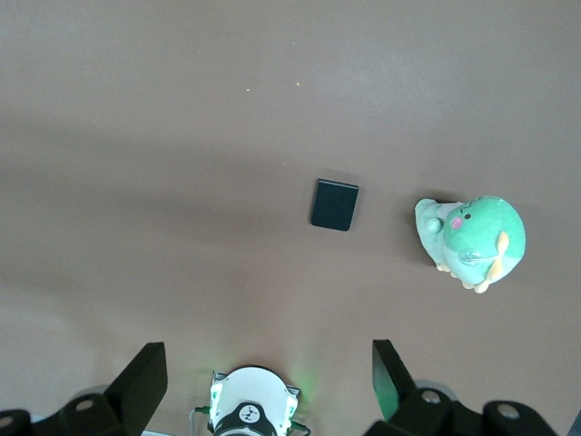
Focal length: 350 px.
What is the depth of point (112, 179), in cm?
64.1
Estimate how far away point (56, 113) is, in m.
0.61
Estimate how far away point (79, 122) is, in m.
0.61
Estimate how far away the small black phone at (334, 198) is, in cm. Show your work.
True size ≈ 8.6 cm
Edges: (329, 228), (338, 181)
Size in the image = √((338 - 329)² + (228 - 181)²) = 48 px
Depth = focal length × true size / size in the image = 350 × 8.6 / 48 = 62.7 cm
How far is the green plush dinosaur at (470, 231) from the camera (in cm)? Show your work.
True size ≈ 12.5 cm
Edges: (469, 200), (473, 288)
Size in the image = √((473 - 469)² + (288 - 200)²) = 88 px
Depth = focal length × true size / size in the image = 350 × 12.5 / 88 = 49.7 cm
